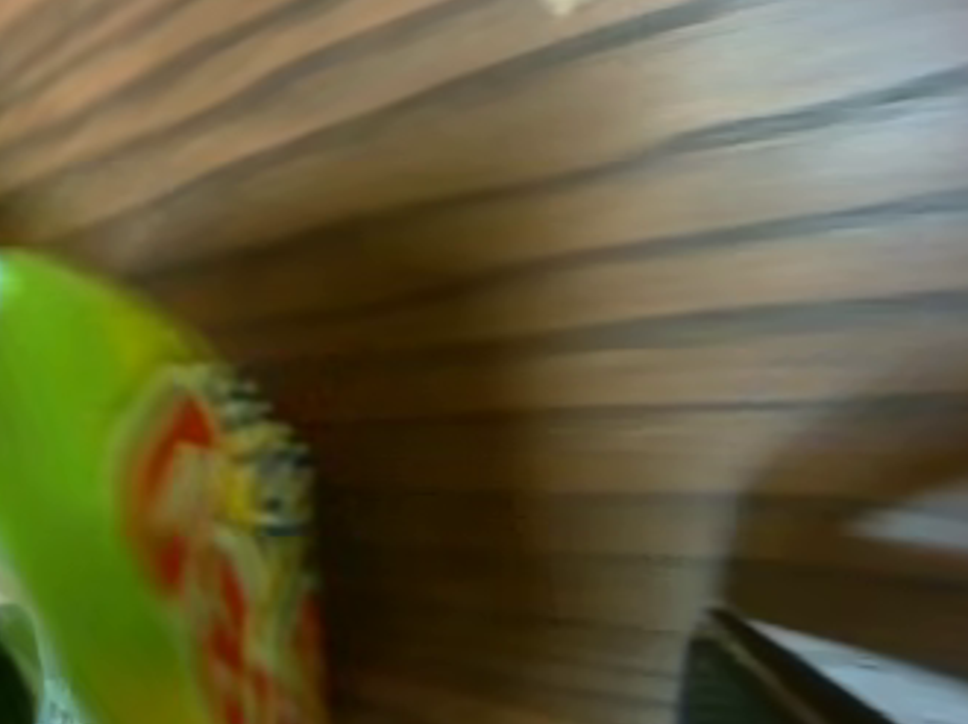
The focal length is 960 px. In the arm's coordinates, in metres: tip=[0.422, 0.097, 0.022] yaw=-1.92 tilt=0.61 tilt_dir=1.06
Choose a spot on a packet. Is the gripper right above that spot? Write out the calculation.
Packet: pixel (30, 458)
Where the gripper would land: (492, 521)
Gap right in the image ≈ -0.029 m
Gap up in the image ≈ 0.019 m
Image right, in the arm's axes = (cos(yaw), sin(yaw)) = (cos(-1.92), sin(-1.92)) = (-0.342, -0.940)
Image up, in the arm's axes = (-sin(yaw), cos(yaw)) = (0.940, -0.342)
Move = gap right × image right + gap up × image up = -0.029 × (-0.342, -0.940) + 0.019 × (0.940, -0.342) = (0.028, 0.021) m
Target = tip + move = (0.422, 0.097) + (0.028, 0.021) = (0.450, 0.118) m
Distance to move = √(0.028² + 0.021²) = 0.035 m
Lined up (within 0.02 m)? 0.035 ≥ 0.02, so no
